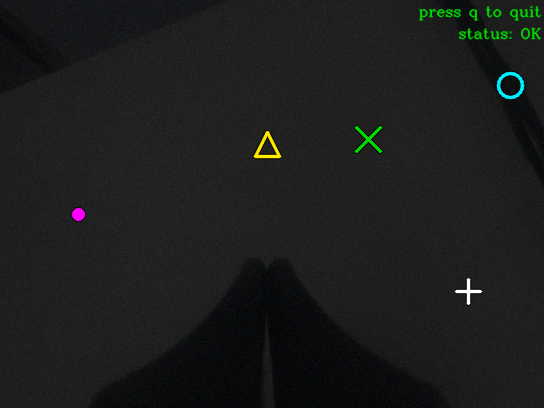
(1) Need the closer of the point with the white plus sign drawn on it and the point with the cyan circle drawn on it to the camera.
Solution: the point with the white plus sign drawn on it
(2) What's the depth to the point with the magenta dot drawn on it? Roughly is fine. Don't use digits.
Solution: forty-three centimetres
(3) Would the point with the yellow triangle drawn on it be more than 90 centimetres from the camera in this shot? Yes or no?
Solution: no
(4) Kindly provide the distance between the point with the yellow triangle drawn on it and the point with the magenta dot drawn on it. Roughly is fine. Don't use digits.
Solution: twenty-one centimetres
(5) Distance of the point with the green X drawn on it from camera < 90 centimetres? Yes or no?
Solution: yes
